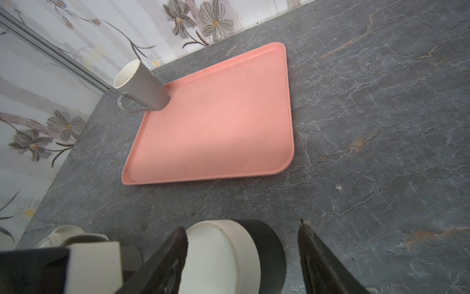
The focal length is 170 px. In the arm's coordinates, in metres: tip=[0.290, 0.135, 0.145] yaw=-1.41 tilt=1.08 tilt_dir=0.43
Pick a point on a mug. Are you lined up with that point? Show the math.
Mug: pixel (141, 87)
Spot straight below the gripper: (289, 243)
Offset right in the image ≈ -0.264 m
Offset up in the image ≈ 0.288 m
Image right, in the arm's axes = (cos(yaw), sin(yaw)) = (cos(-1.41), sin(-1.41)) = (0.160, -0.987)
Image up, in the arm's axes = (-sin(yaw), cos(yaw)) = (0.987, 0.160)
Move = offset right · image right + offset up · image up = -0.264 · (0.160, -0.987) + 0.288 · (0.987, 0.160) = (0.242, 0.307) m
New position = tip + move = (0.290, 0.135) + (0.242, 0.307) = (0.532, 0.442) m
Distance to move = √(0.242² + 0.307²) = 0.391 m
Lined up (within 0.02 m)? 0.391 ≥ 0.02, so no
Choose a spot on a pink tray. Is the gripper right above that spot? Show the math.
Pink tray: pixel (219, 133)
Spot straight below the gripper: (289, 243)
Offset right in the image ≈ -0.103 m
Offset up in the image ≈ 0.174 m
Image right, in the arm's axes = (cos(yaw), sin(yaw)) = (cos(-1.41), sin(-1.41)) = (0.160, -0.987)
Image up, in the arm's axes = (-sin(yaw), cos(yaw)) = (0.987, 0.160)
Move = offset right · image right + offset up · image up = -0.103 · (0.160, -0.987) + 0.174 · (0.987, 0.160) = (0.155, 0.130) m
New position = tip + move = (0.290, 0.135) + (0.155, 0.130) = (0.445, 0.265) m
Distance to move = √(0.155² + 0.130²) = 0.202 m
Lined up (within 0.02 m)? 0.202 ≥ 0.02, so no
